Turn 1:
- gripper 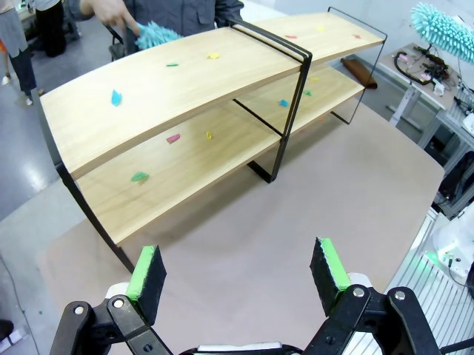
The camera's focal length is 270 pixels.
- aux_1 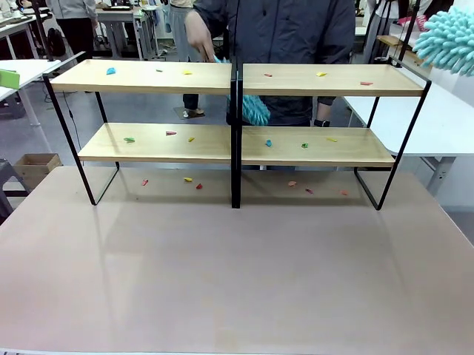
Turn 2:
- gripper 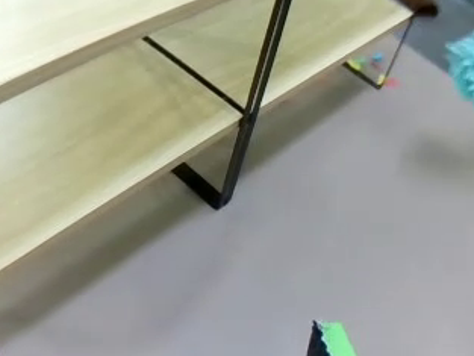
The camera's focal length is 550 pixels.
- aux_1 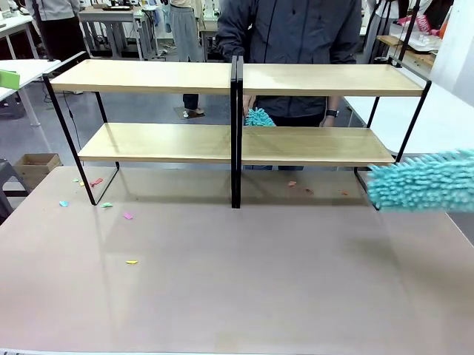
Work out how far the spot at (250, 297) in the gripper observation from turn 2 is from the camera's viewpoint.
Roughly 62.5 cm from the viewpoint.
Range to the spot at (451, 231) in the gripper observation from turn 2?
76.3 cm from the camera.
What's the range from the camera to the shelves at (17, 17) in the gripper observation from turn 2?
Depth: 33.1 cm.
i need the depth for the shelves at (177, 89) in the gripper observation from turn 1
34.6 cm, roughly.
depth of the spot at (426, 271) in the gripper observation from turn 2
Estimated at 70.6 cm.
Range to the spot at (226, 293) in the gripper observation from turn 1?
51.5 cm from the camera.
